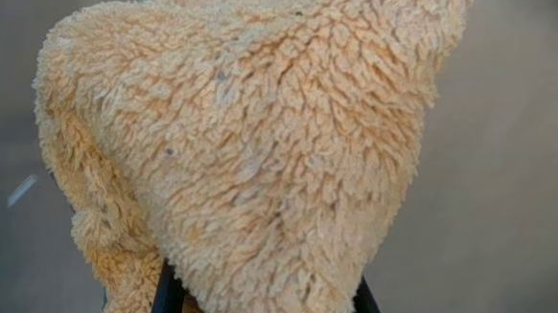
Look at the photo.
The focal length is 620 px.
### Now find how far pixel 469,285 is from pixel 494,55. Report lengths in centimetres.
18.5

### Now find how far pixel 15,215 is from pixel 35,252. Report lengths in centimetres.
3.0

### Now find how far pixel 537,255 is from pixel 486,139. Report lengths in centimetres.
11.8

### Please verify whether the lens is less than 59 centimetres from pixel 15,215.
Yes

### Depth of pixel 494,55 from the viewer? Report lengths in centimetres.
43.2

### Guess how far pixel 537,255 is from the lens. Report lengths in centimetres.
50.7

